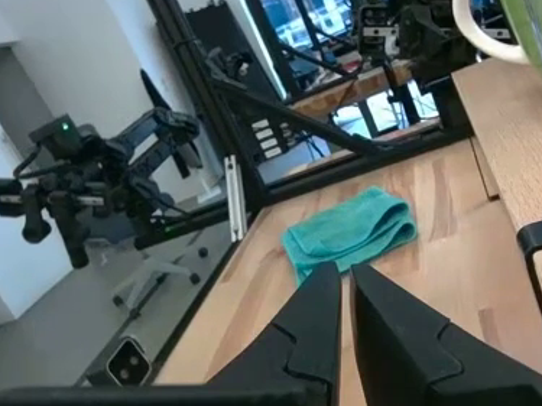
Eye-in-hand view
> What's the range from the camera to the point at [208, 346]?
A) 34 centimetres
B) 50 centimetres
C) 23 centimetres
B)
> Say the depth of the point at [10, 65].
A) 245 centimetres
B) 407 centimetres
B)
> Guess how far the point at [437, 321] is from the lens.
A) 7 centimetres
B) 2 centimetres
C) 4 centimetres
A)
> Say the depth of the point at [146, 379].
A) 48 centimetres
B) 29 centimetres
A)
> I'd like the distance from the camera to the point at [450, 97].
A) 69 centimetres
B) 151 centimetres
A)
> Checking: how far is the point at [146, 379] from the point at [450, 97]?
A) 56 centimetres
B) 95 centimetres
A)
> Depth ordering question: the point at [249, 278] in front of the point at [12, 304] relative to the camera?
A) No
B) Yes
B)
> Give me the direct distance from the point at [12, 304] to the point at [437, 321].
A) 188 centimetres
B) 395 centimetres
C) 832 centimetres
B)
